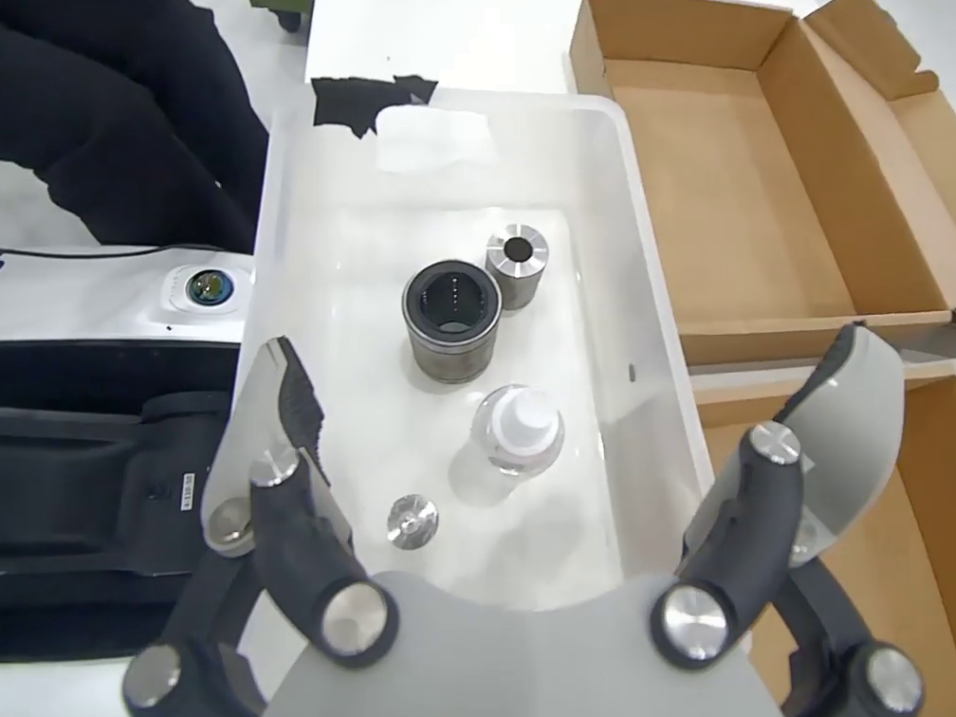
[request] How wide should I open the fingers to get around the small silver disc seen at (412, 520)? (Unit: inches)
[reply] about 1.0 inches
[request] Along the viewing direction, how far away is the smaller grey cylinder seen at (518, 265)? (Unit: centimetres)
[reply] about 27.5 centimetres
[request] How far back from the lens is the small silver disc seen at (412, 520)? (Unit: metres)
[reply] about 0.214 metres
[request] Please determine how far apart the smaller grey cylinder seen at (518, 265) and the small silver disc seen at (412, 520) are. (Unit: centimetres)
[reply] about 14.8 centimetres
